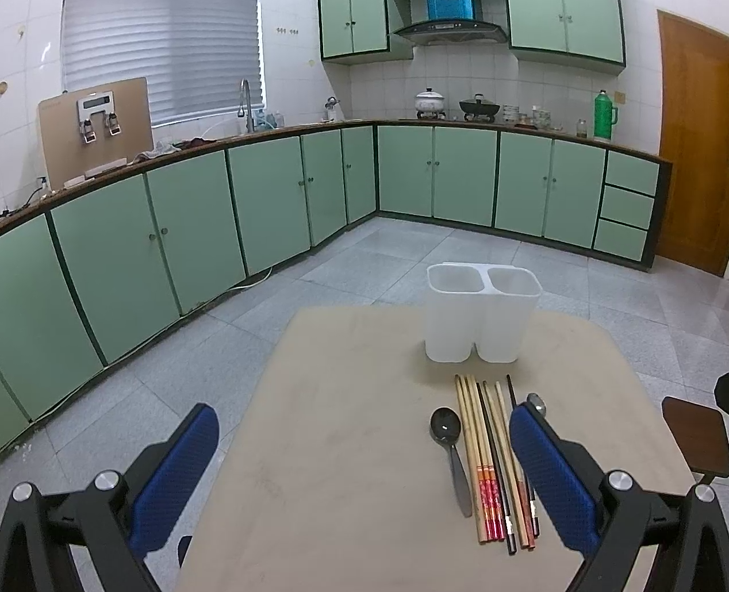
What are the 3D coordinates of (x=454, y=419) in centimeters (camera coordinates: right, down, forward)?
(10.1, 13.7, 37.0)

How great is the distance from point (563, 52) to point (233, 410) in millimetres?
2604

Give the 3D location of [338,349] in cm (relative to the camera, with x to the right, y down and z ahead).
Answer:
(-3.7, 7.6, 50.3)

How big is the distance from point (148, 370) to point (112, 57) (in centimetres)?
160.4

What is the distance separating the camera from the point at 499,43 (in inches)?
81.94

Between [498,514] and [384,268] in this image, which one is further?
[384,268]

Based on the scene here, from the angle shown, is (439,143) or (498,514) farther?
(439,143)

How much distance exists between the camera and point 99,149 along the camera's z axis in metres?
1.063

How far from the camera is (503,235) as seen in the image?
90.97 inches

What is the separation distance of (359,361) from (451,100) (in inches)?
108.13

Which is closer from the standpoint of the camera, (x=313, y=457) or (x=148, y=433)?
(x=313, y=457)

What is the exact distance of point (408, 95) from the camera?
2679 millimetres

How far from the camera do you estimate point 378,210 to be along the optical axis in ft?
9.069

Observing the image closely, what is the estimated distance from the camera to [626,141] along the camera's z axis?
191.5cm

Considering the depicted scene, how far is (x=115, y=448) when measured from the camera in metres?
0.866

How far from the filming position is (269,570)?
0.228 m

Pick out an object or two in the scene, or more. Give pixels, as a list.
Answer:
- metal spoon [538, 403]

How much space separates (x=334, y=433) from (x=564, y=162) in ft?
7.196
